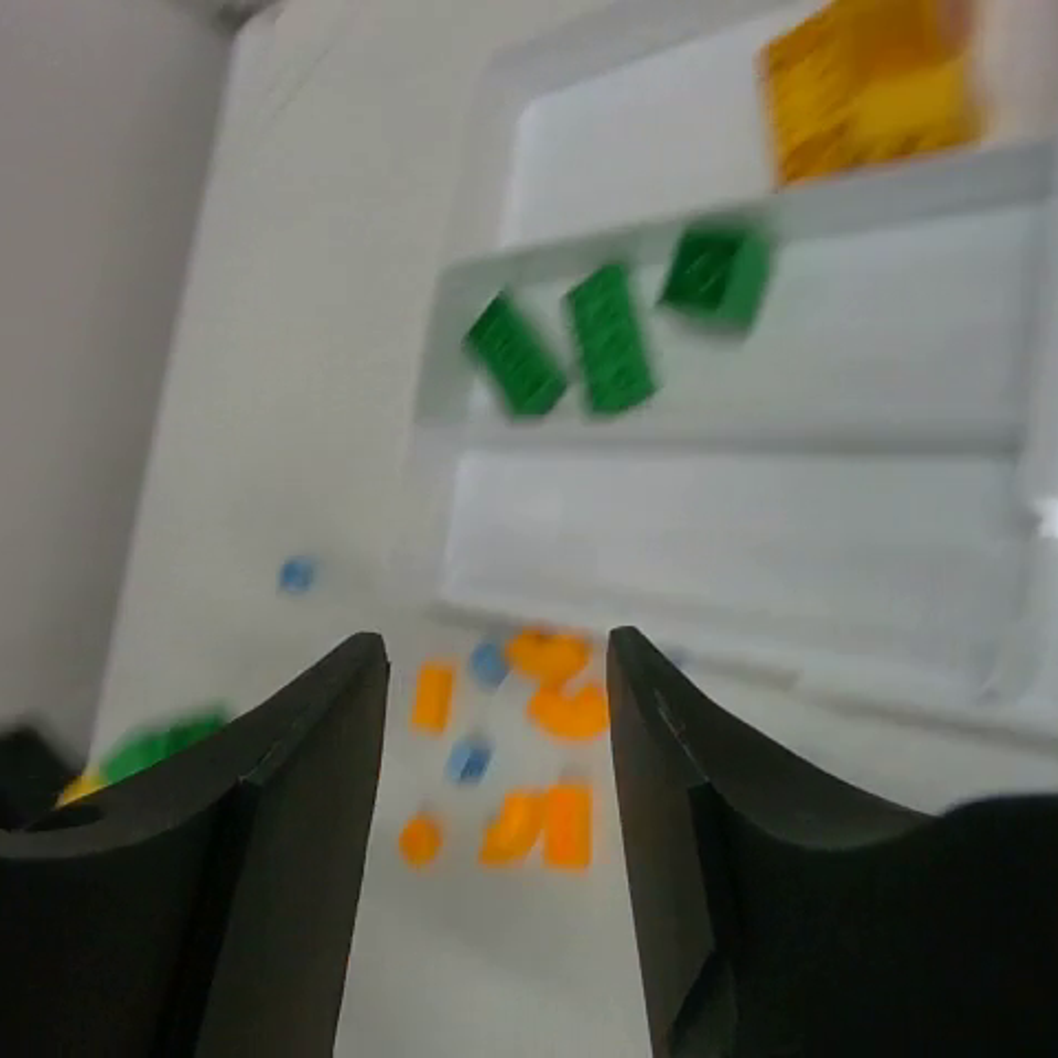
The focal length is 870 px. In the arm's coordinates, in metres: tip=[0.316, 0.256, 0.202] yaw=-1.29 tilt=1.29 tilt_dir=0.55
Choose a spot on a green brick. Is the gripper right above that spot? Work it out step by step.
Green brick: at (618, 373)
Spot straight below the gripper: (896, 718)
Gap right in the image ~ -0.084 m
Gap up in the image ~ 0.143 m
Image right, in the arm's axes = (cos(yaw), sin(yaw)) = (cos(-1.29), sin(-1.29)) = (0.277, -0.961)
Image up, in the arm's axes = (-sin(yaw), cos(yaw)) = (0.961, 0.277)
Move = gap right * image right + gap up * image up = -0.084 * (0.277, -0.961) + 0.143 * (0.961, 0.277) = (0.114, 0.120) m
New position = tip + move = (0.316, 0.256) + (0.114, 0.120) = (0.430, 0.376) m
Distance to move = sqrt(0.114**2 + 0.120**2) = 0.166 m
Lined up (within 0.02 m)? 0.166 >= 0.02, so no
